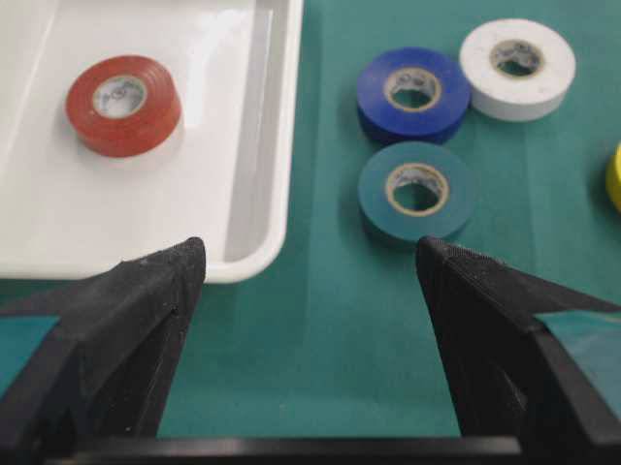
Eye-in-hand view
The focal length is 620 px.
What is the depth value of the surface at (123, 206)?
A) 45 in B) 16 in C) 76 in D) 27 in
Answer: B) 16 in
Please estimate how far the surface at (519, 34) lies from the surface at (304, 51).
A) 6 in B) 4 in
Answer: A) 6 in
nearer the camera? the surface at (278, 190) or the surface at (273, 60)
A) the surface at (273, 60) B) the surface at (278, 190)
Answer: B) the surface at (278, 190)
